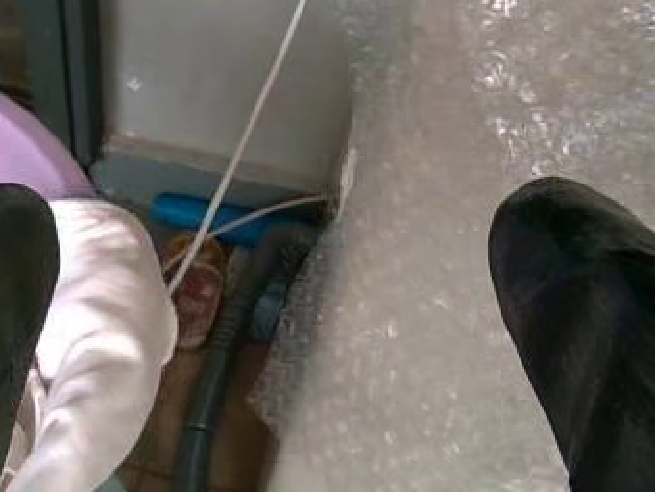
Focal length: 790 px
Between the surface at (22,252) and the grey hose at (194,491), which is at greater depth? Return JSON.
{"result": "grey hose at (194,491)"}
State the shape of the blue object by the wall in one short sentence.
It is long and roughly cylindrical.
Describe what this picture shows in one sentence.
Two dark gripper fingers frame a cluttered corner with a large surface covered in clear wrap, a dark hose, a blue object, a thin pale cord and a bundle of whitish fabric beside something purple.
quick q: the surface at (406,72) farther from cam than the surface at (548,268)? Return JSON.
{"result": true}
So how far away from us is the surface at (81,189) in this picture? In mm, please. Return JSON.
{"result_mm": 307}
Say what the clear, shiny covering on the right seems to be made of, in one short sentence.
It seems to be made of plastic, like bubble wrap.
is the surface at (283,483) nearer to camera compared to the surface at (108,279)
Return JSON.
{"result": false}
